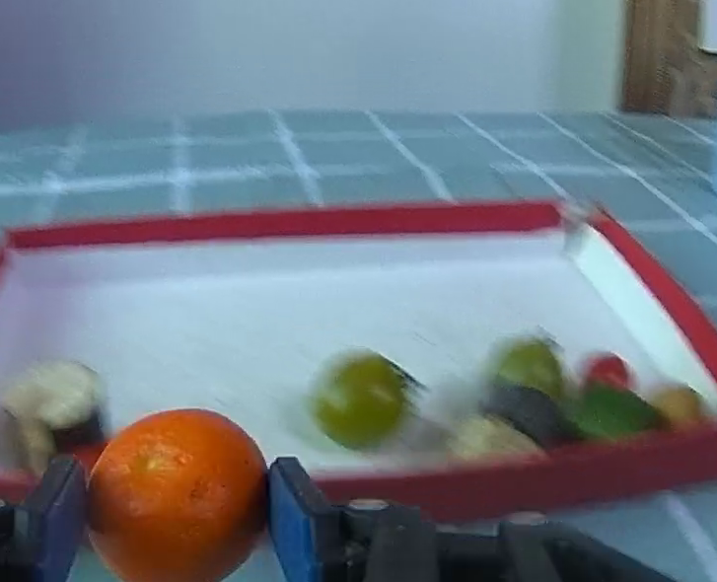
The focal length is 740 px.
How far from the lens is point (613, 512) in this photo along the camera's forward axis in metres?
0.246

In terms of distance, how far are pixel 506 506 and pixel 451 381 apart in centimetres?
8.4

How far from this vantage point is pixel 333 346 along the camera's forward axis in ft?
1.077

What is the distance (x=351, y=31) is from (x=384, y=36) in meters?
0.052

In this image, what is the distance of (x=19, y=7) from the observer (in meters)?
1.100

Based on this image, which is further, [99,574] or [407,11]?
[407,11]

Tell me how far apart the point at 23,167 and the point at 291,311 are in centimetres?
31.1

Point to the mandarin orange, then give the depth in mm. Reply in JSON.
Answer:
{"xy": [178, 500], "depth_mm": 120}

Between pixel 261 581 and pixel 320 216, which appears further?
pixel 320 216

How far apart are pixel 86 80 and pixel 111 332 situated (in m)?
0.985

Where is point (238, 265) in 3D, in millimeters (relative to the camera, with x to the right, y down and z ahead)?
(-62, -13, 375)

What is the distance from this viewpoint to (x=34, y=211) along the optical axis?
1.464ft

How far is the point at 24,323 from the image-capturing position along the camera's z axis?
0.325m

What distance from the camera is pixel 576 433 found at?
25.3 centimetres

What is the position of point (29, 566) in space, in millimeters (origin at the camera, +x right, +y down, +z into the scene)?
(-42, 37, 85)

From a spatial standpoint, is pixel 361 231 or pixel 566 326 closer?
pixel 566 326

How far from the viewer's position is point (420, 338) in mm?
338

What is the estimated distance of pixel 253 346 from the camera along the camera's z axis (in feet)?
1.059
